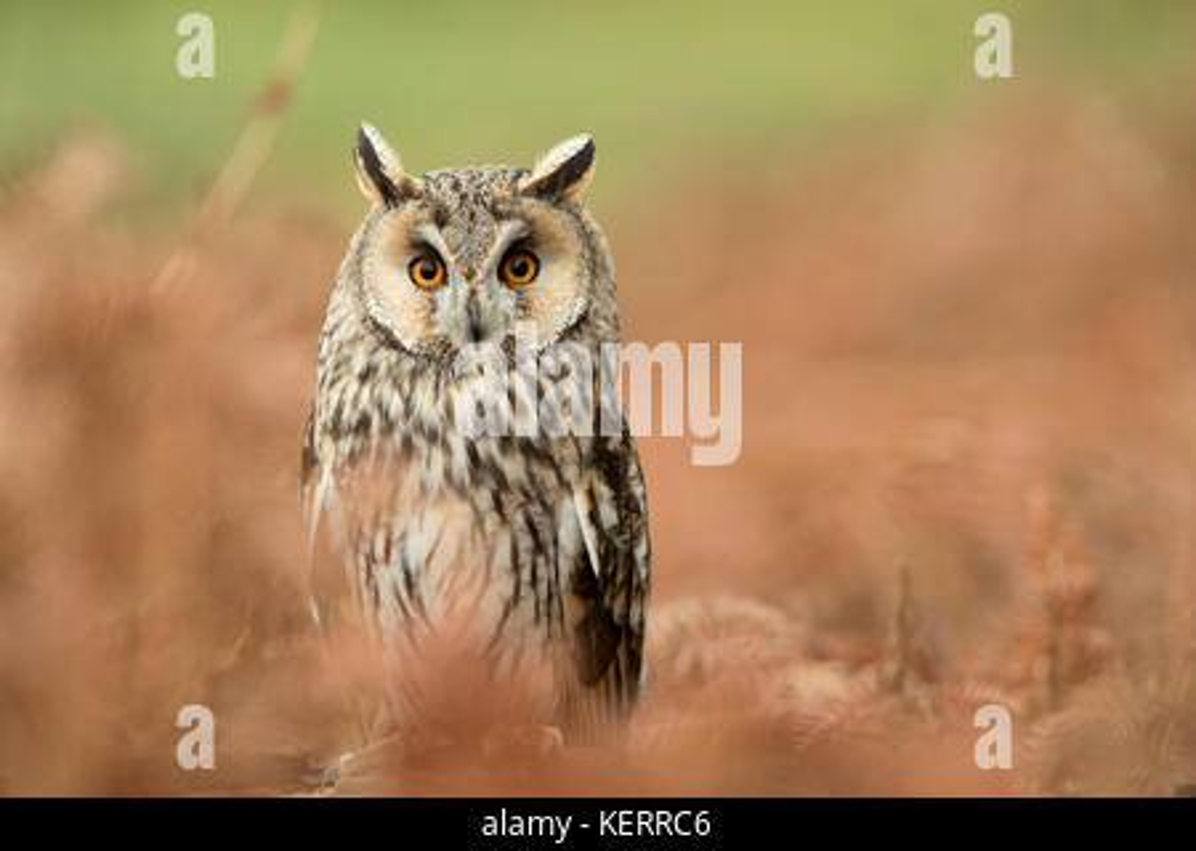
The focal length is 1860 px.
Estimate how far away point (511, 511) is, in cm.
91.2
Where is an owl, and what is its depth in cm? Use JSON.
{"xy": [458, 482], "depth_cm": 91.0}
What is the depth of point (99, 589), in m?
0.587
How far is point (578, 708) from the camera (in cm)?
92.0
